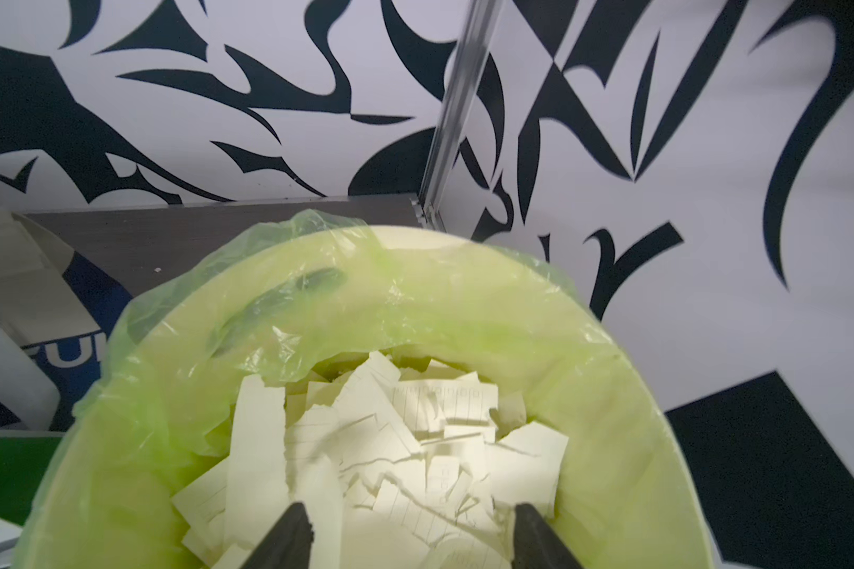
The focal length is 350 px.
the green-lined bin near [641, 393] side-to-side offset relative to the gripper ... 0.111 m to the right
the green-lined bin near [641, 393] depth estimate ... 0.181 m
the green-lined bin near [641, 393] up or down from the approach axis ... down
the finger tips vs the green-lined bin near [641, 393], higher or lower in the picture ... lower
